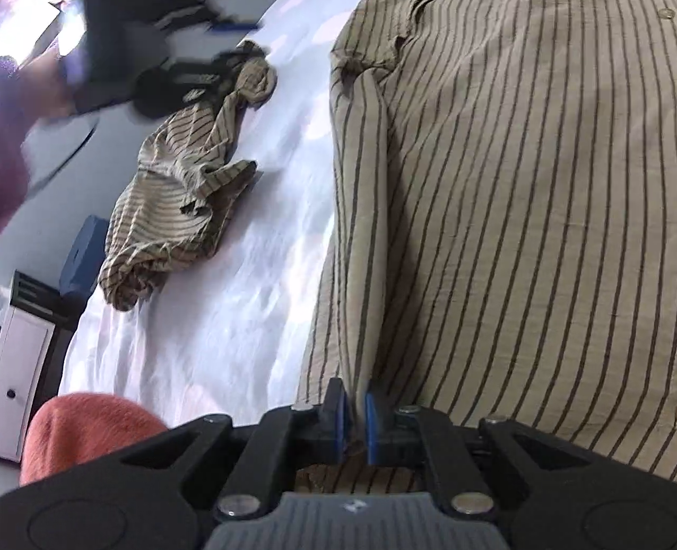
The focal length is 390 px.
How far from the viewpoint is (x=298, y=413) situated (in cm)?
9.5

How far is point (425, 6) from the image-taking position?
32.9 centimetres

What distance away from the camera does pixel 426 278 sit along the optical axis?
21.9 cm

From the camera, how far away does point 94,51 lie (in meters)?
0.174

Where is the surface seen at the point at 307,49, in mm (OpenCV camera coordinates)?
(-43, -300, 470)

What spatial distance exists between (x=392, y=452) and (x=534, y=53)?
0.887ft

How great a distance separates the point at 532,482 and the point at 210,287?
360 mm

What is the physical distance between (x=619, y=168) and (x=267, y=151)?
342 mm

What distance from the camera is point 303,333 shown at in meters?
0.282

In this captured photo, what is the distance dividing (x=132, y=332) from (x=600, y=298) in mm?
481

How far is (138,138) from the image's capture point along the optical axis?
4.116ft

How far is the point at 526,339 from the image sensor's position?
0.559 ft

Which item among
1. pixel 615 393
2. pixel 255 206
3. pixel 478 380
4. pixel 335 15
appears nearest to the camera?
pixel 615 393

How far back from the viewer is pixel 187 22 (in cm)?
25.6

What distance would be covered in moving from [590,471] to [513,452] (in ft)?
0.056

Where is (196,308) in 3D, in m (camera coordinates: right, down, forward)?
(-0.141, 0.031, 0.379)

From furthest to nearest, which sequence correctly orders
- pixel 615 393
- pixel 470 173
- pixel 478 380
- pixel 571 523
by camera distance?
1. pixel 470 173
2. pixel 478 380
3. pixel 615 393
4. pixel 571 523

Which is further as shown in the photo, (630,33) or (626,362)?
(630,33)

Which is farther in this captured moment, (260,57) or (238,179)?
(260,57)

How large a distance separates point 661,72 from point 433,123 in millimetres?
166

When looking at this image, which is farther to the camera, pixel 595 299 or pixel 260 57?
pixel 260 57

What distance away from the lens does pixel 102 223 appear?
3.324ft

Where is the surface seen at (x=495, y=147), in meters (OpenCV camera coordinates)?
(0.092, -0.078, 0.218)
